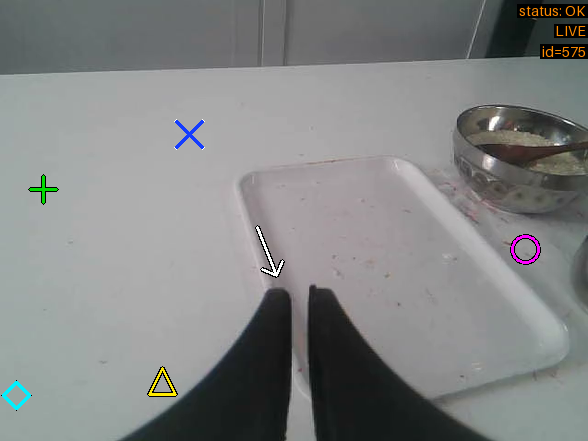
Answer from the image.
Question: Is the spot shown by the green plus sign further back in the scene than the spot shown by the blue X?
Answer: nope

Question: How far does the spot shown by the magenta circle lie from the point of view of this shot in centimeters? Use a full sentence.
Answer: The camera is separated from the spot shown by the magenta circle by 46.0 centimeters.

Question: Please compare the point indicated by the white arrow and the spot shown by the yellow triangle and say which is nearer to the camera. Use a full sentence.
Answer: Between the spot shown by the yellow triangle and the point indicated by the white arrow, the nearer to the camera turns out to be the spot shown by the yellow triangle.

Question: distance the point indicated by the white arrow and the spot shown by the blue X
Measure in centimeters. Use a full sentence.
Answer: The segment joining the point indicated by the white arrow and the spot shown by the blue X has a length of 26.9 centimeters.

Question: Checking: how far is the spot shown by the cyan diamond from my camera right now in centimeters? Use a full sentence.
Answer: The spot shown by the cyan diamond sits 30.7 centimeters from the camera.

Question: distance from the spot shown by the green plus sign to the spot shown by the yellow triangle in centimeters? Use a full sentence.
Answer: The 3D distance between the spot shown by the green plus sign and the spot shown by the yellow triangle comes to 26.6 centimeters.

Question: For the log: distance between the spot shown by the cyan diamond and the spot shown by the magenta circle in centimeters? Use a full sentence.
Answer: Taking depth into account, the spot shown by the cyan diamond and the spot shown by the magenta circle are 45.0 centimeters apart.

